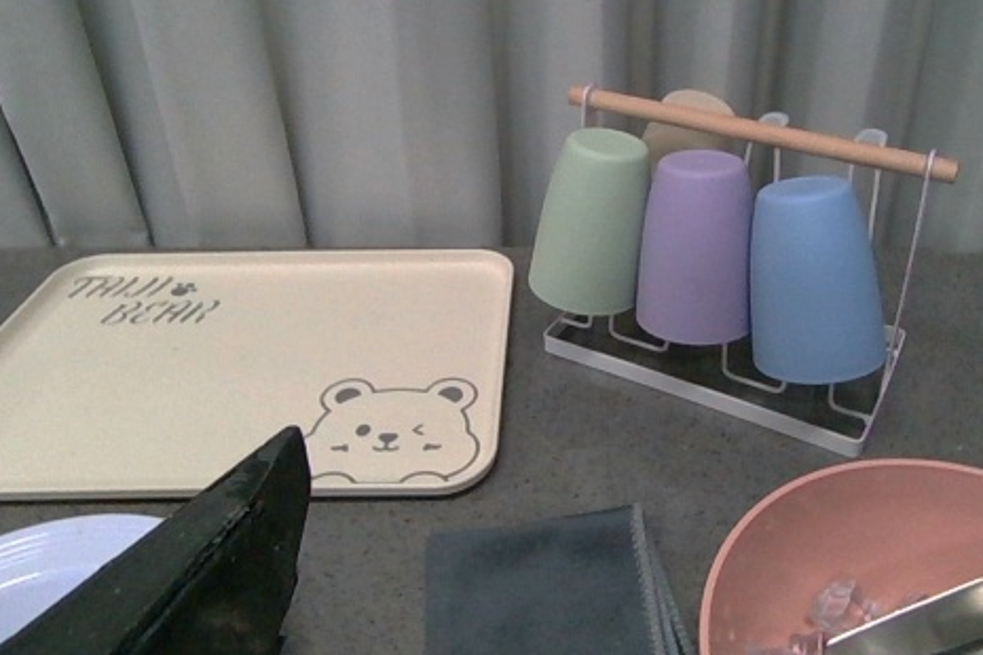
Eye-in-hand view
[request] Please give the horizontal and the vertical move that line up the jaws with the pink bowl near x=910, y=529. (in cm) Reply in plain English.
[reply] Slide 15.0 centimeters to the right and 23.4 centimeters down.
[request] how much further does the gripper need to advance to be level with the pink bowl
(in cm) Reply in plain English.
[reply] 19.9 centimeters forward.
